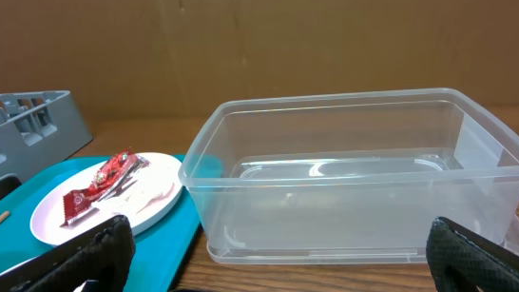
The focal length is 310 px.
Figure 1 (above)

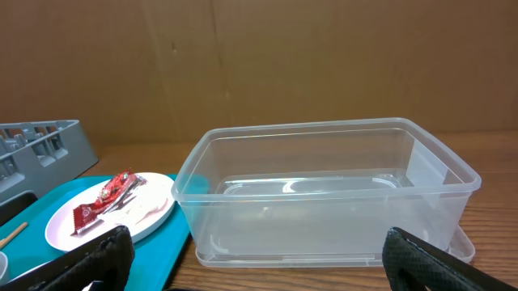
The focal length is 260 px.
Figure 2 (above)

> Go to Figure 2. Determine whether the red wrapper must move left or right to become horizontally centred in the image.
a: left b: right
b
